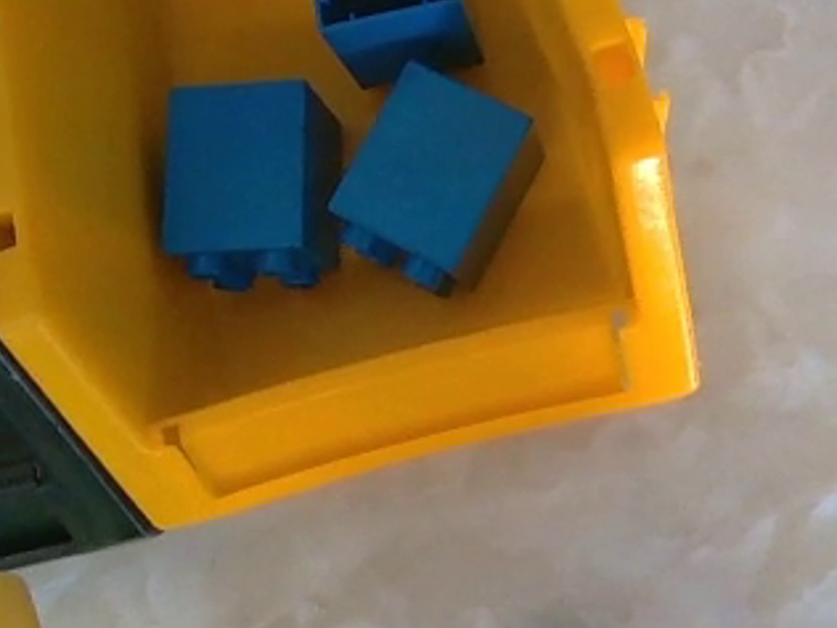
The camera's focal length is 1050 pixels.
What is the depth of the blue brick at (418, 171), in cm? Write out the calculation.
True size ≈ 3.7 cm
Edges: (364, 143), (510, 219)
Size in pixels = √((510 − 364)² + (219 − 143)²) = 165 px
Depth = focal length × true size / size in pixels = 1050 × 3.7 / 165 = 23.5 cm
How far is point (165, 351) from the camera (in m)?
0.222
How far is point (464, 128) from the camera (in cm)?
22.8
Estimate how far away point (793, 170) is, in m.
0.255
